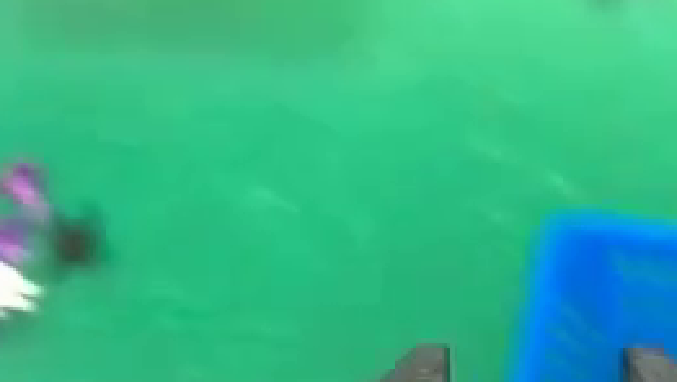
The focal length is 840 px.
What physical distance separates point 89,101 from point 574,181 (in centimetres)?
20.5

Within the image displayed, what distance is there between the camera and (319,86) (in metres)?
0.332

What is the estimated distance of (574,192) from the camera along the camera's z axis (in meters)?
0.278

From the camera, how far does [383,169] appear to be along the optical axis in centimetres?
30.8

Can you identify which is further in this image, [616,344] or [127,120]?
[127,120]

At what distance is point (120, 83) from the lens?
36.8 centimetres

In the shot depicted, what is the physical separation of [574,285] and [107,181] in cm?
20.3

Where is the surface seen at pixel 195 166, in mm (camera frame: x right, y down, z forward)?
(-53, -9, 339)

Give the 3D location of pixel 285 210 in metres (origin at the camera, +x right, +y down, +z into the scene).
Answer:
(-0.018, 0.007, 0.316)

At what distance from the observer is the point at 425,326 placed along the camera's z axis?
27.9 centimetres

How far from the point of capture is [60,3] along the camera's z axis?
39.8 cm

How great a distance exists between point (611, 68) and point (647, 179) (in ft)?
0.147

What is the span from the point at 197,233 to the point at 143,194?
3.1 cm

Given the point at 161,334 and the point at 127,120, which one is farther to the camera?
the point at 127,120

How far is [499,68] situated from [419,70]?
3.1 centimetres

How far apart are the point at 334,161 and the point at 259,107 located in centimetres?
4.2

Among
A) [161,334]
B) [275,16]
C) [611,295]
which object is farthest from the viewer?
[275,16]

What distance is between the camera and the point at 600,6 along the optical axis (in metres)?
0.301

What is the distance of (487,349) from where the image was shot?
26.8cm

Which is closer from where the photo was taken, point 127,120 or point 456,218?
point 456,218

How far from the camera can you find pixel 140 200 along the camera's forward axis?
0.341 meters

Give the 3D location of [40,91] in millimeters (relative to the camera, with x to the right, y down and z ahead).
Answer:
(-123, -41, 383)

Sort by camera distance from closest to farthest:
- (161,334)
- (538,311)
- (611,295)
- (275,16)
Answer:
1. (538,311)
2. (611,295)
3. (161,334)
4. (275,16)
